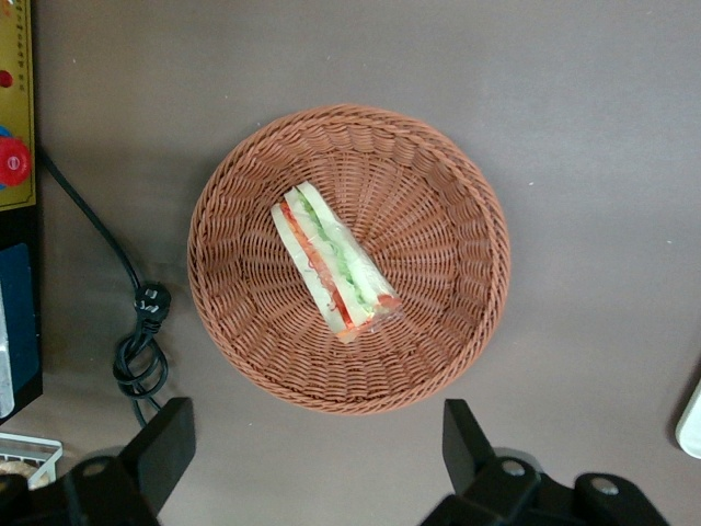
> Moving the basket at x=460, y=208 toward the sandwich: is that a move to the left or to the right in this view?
Left.
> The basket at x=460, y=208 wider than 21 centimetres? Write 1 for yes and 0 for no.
1
